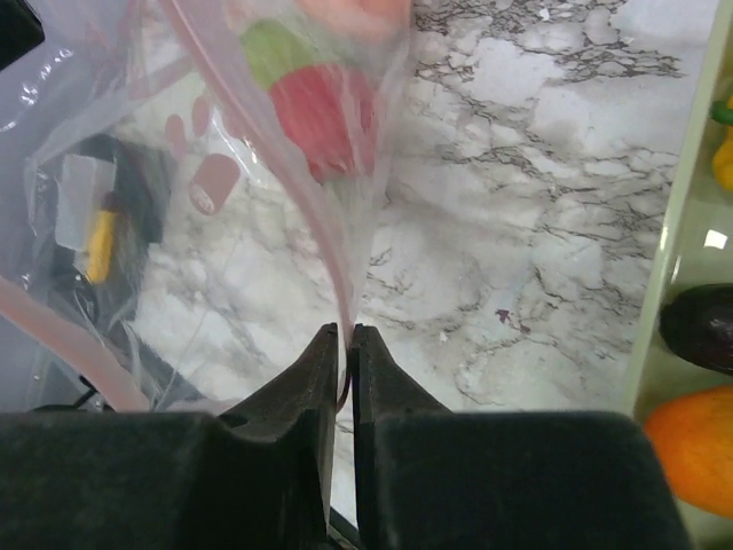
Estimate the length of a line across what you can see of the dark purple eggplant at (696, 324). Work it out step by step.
Actual size ≈ 3.7 cm
Opposite edges: (696, 288), (696, 364)
Size in the image = 364 − 288 = 76 px
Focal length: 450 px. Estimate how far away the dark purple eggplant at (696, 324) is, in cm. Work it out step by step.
Distance = focal length × actual size ÷ size in the image = 450 × 3.7 ÷ 76 = 21.9 cm
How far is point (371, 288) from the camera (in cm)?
35.3
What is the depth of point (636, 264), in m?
0.259
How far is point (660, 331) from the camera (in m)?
0.231
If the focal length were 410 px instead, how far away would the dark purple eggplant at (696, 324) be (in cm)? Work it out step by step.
Distance = focal length × actual size ÷ size in the image = 410 × 3.7 ÷ 76 = 20.0 cm
